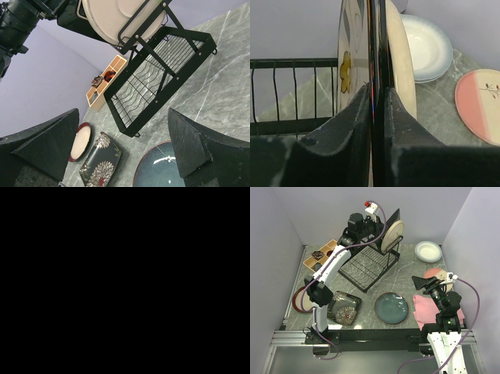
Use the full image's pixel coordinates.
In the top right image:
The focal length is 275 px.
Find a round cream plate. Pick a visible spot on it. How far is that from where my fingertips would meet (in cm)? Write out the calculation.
Where the fingertips would meet: pixel (380, 93), depth ≈ 14.9 cm
Round cream plate: pixel (403, 58), depth ≈ 15.5 cm
Forward = object depth − fingertip depth = 15.5 − 14.9 = 0.6 cm
Right of the fingertips ≈ 1.3 cm
Down from the fingertips ≈ -1.8 cm
Distance = √(forward² + right² + down²) = √(0.6² + 1.3² + (-1.8)²) = 2.3 cm
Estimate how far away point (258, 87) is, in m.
0.523
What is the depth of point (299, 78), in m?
0.601
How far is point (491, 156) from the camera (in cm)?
3.4
